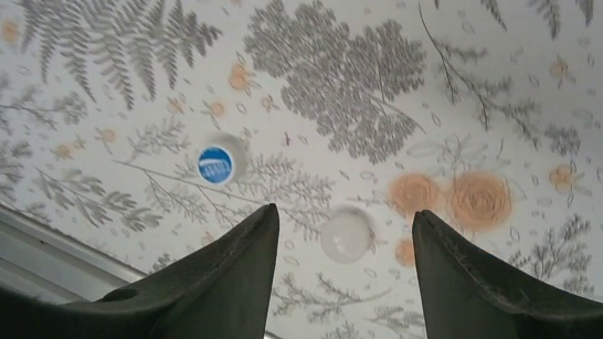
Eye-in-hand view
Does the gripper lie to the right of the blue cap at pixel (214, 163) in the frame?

yes

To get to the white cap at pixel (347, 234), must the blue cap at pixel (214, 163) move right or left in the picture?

right

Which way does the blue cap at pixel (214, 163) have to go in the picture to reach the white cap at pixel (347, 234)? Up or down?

down

